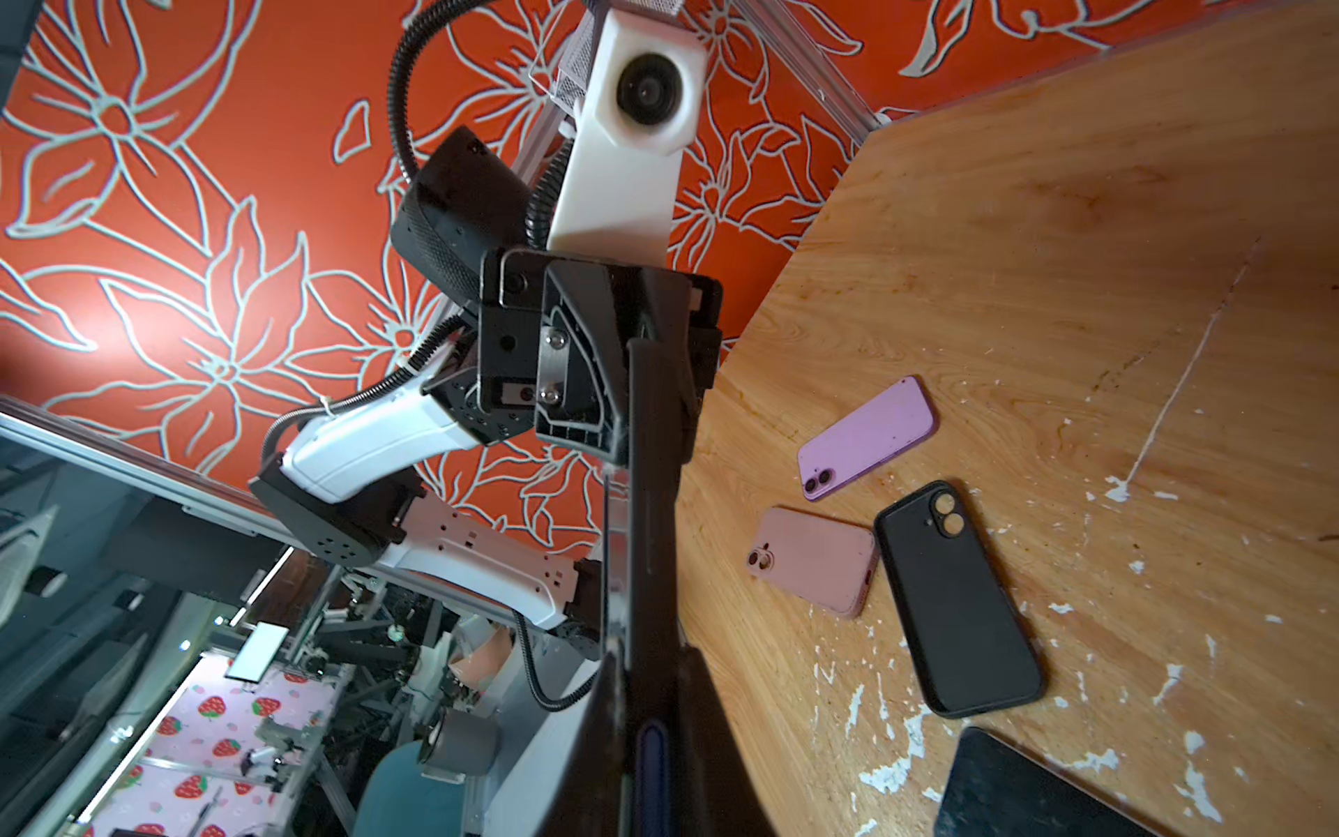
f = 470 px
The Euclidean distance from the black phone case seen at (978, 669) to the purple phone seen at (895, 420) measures 207 mm.
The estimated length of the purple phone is 144 mm.
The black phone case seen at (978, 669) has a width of 72 mm.
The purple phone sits 449 mm from the camera.
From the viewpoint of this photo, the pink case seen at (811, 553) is 453 mm away.
